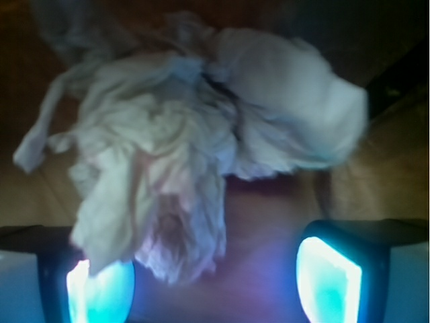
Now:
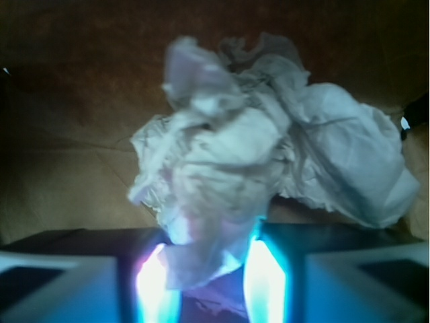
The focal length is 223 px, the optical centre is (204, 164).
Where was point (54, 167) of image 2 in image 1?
out of view
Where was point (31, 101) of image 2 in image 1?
out of view
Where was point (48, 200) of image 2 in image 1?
out of view
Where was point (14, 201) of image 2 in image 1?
out of view
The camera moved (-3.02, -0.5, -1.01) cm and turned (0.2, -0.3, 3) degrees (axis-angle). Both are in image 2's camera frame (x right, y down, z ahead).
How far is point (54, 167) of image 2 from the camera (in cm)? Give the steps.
In image 1: out of view, so can't triangulate
Depth ≈ 7.7 cm
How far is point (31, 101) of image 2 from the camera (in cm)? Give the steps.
In image 1: out of view, so can't triangulate
Depth ≈ 7.1 cm
